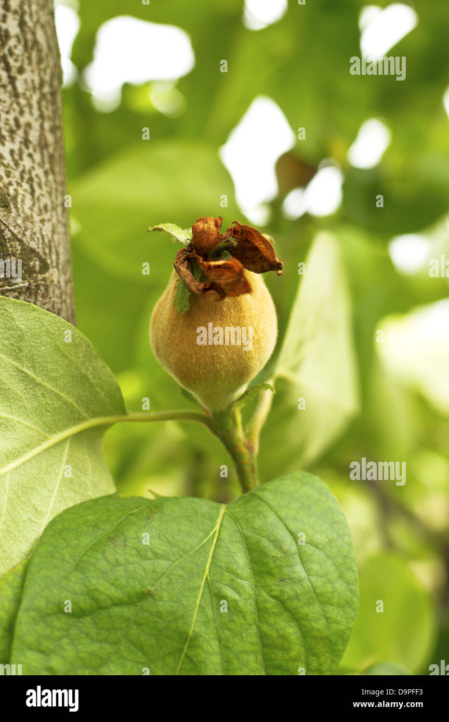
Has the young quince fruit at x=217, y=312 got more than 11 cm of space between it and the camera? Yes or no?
Yes.
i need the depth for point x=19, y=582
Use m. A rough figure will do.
Approximately 0.17 m.
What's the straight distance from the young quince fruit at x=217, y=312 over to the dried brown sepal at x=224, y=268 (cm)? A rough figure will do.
Just about 1 cm.
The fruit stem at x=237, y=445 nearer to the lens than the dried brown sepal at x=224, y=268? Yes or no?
No.
